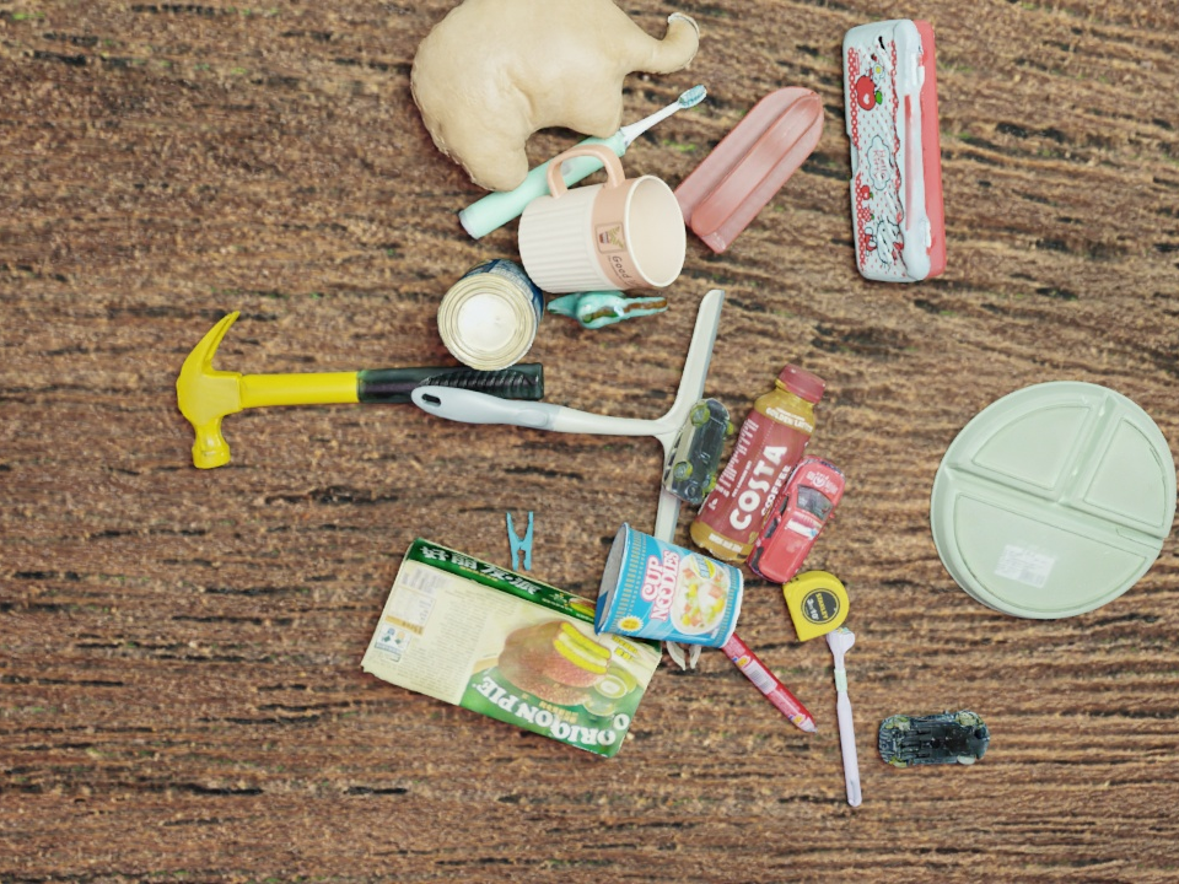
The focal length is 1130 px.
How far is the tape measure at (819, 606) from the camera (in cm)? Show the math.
Opposite edges: (805, 572), (826, 634)
Real size ≈ 6.0 cm
Size in the image = √((826 − 805)² + (634 − 572)²) = 65 px
Depth = focal length × real size ÷ size in the image = 1130 × 6.0 ÷ 65 = 104.3 cm
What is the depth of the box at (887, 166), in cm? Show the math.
Opposite edges: (886, 21), (900, 282)
Real size ≈ 20.8 cm
Size in the image = √((900 − 886)² + (282 − 21)²) = 261 px
Depth = focal length × real size ÷ size in the image = 1130 × 20.8 ÷ 261 = 90.1 cm
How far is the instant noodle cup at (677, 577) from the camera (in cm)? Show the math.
Opposite edges: (602, 575), (738, 616)
Real size ≈ 12.2 cm
Size in the image = √((738 − 602)² + (616 − 575)²) = 142 px
Depth = focal length × real size ÷ size in the image = 1130 × 12.2 ÷ 142 = 97.1 cm
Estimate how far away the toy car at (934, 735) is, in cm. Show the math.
Opposite edges: (878, 740), (989, 736)
Real size ≈ 10.6 cm
Size in the image = √((989 − 878)² + (740 − 736)²) = 111 px
Depth = focal length × real size ÷ size in the image = 1130 × 10.6 ÷ 111 = 107.9 cm
